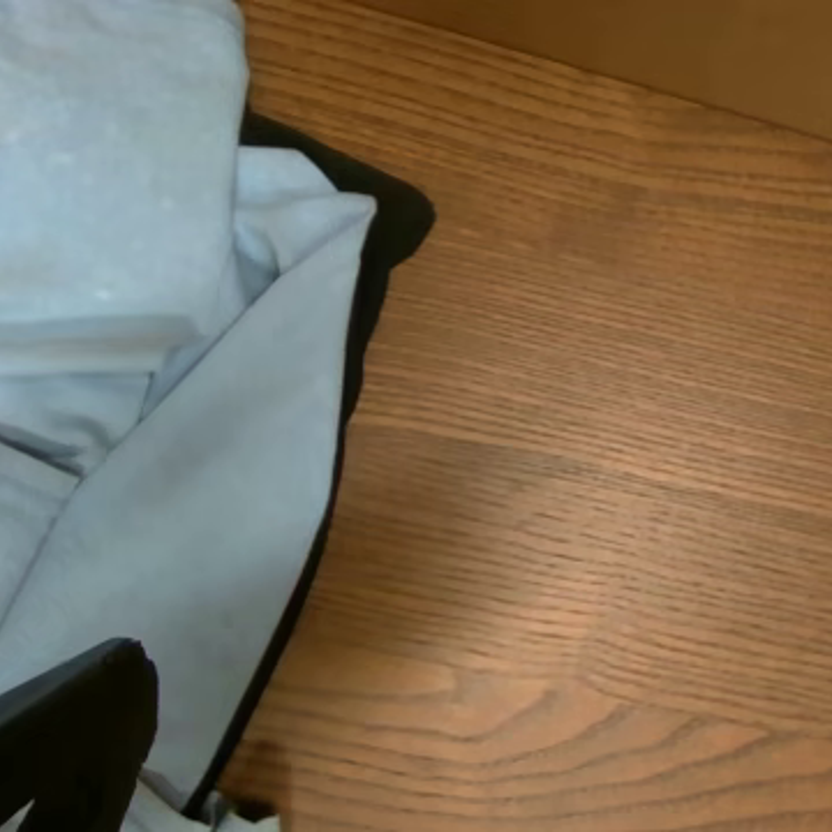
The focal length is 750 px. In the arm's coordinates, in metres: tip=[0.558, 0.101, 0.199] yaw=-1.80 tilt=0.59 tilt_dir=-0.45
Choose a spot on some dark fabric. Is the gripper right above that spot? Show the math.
Dark fabric: at (403, 223)
Spot straight below the gripper: (436, 564)
Gap right in the picture ≈ -0.017 m
Gap up in the picture ≈ 0.133 m
Picture right, in the arm's axes = (cos(yaw), sin(yaw)) = (cos(-1.80), sin(-1.80)) = (-0.227, -0.974)
Picture up, in the arm's axes = (-sin(yaw), cos(yaw)) = (0.974, -0.227)
Move = gap right × picture right + gap up × picture up = -0.017 × (-0.227, -0.974) + 0.133 × (0.974, -0.227) = (0.133, -0.014) m
Target = tip + move = (0.558, 0.101) + (0.133, -0.014) = (0.691, 0.087) m
Length of the move = √(0.133² + (-0.014)²) = 0.134 m
Lined up (within 0.02 m)? 0.134 ≥ 0.02, so no
